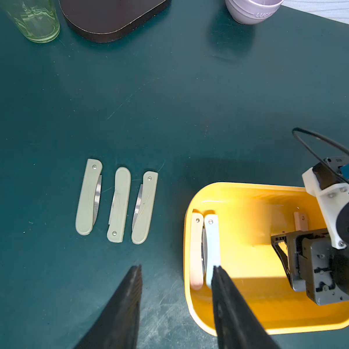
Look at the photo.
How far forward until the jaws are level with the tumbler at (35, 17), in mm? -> 283 millimeters
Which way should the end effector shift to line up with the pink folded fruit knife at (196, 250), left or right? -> right
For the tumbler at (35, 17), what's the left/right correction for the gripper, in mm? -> left 208 millimeters
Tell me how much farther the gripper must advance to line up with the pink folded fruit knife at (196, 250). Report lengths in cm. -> 13.7 centimeters
